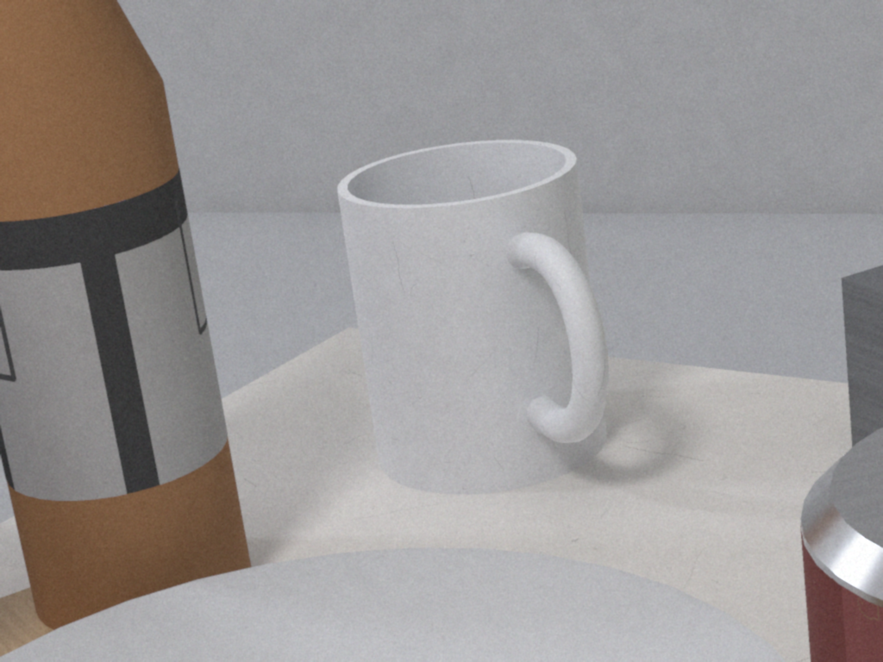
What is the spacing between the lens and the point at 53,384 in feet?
1.566

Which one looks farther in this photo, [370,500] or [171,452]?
[370,500]

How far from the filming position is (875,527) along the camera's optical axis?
235 mm

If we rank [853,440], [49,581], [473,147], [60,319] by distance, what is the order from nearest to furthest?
[60,319] → [49,581] → [853,440] → [473,147]

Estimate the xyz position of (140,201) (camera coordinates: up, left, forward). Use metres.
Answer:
(0.032, 0.074, 0.472)

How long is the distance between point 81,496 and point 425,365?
11.2cm

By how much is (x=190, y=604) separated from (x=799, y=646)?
0.491 feet

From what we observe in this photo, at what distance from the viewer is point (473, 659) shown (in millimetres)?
449

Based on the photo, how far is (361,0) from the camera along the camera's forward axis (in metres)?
3.621

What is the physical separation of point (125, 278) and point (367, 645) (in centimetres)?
10.8

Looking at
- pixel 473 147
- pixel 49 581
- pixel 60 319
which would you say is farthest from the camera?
pixel 473 147

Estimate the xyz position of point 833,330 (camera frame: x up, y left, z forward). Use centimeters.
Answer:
(0.1, -58.1, 282.9)

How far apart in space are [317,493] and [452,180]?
0.350 ft

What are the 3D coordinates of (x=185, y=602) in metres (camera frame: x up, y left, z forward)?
(-0.068, 0.064, 0.476)

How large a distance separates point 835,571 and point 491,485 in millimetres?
326

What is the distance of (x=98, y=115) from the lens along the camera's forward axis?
1.509ft

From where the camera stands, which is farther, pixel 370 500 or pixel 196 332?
pixel 370 500

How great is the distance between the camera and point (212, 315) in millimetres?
3286

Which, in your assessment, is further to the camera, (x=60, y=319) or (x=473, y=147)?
(x=473, y=147)

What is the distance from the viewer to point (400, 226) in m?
0.536

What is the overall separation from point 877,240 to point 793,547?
2.781m

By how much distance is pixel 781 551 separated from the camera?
1.639 feet

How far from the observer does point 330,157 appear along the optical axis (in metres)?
3.774
